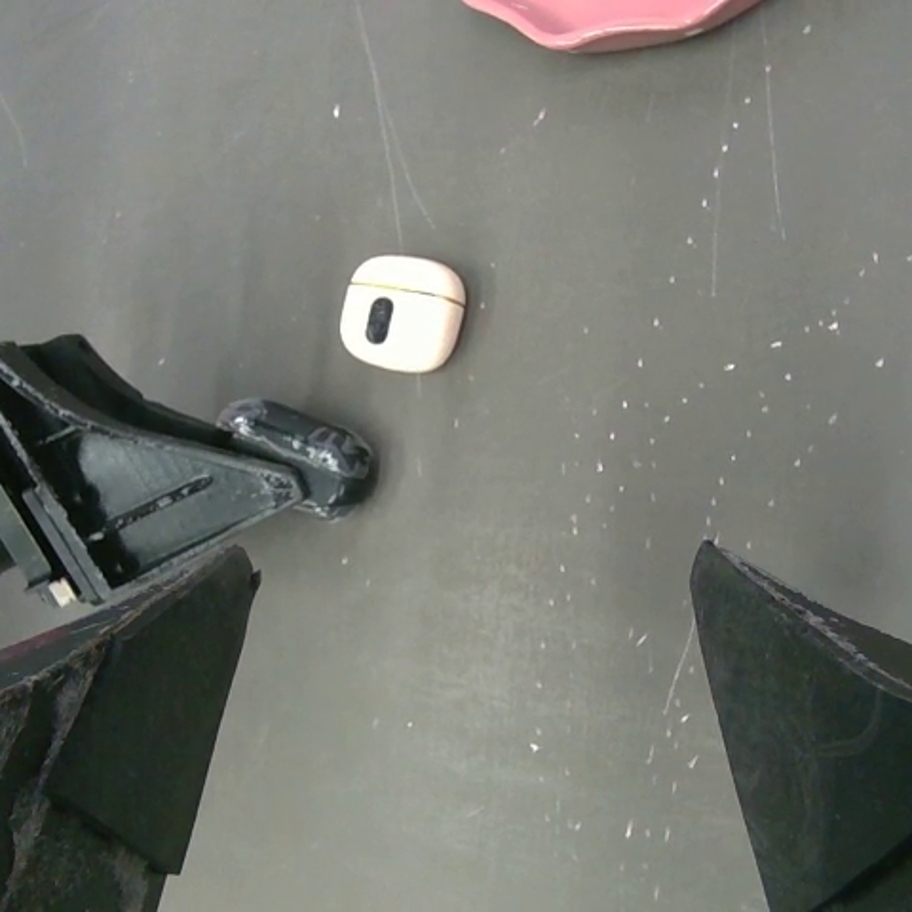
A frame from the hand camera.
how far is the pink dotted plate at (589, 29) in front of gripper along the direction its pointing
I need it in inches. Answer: 8.0
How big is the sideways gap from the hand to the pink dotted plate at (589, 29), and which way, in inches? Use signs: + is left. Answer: -1.6
